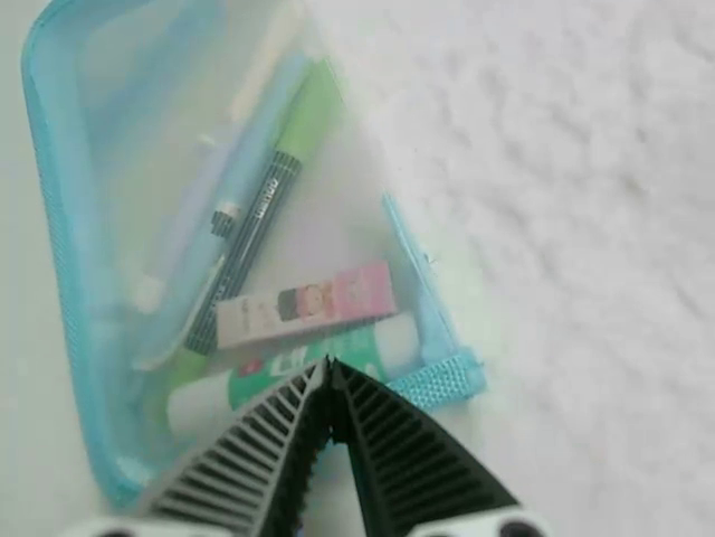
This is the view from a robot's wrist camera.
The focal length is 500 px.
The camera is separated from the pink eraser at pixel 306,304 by 15.0 centimeters.
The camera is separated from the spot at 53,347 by 20.0 centimeters.
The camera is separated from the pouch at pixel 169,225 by 18.1 centimeters.
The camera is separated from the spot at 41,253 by 22.0 centimeters.
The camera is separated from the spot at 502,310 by 15.6 centimeters.
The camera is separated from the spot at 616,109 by 16.6 centimeters.
